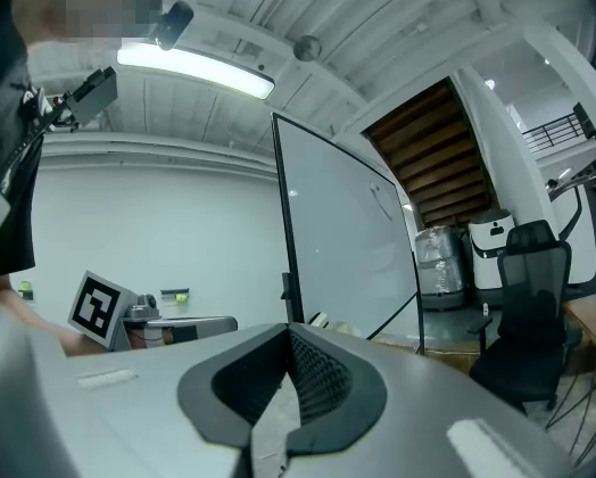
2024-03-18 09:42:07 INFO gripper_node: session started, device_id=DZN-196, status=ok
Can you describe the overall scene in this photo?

This is a wide, distorted view of a bright indoor workspace with white walls and a white beamed ceiling. A gripper's dark jaws are in the foreground, with a large framed board standing behind them and a person partly visible on the left. On the right are an office chair, some bulky machines and the underside of a wooden staircase.

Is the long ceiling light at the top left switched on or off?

Switched on

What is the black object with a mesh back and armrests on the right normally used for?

It is normally used for sitting on, such as at a desk.

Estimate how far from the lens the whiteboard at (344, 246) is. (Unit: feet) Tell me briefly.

2.0 feet from the camera.

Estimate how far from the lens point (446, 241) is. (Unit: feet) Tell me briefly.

Close to 5.7 feet.

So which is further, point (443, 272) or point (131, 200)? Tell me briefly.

The more distant is point (443, 272).

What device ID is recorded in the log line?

DZN-196

